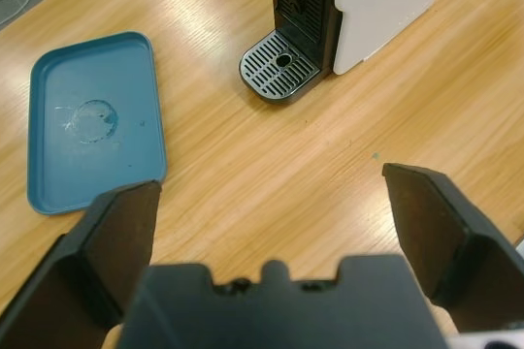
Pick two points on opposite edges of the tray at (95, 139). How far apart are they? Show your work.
True size ~ 17.0 cm
Opposite edges: (29, 130), (159, 114)
Size in the image = sqrt((159 - 29)**2 + (130 - 114)**2) = 131 px
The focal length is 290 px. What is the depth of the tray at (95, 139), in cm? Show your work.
Depth = focal length * true size / size in the image = 290 * 17.0 / 131 = 37.6 cm
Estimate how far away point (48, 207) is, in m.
0.346
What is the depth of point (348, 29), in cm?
29.2
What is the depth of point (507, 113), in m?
0.339
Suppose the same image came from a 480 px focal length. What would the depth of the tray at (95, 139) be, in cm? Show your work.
Depth = focal length * true size / size in the image = 480 * 17.0 / 131 = 62.3 cm
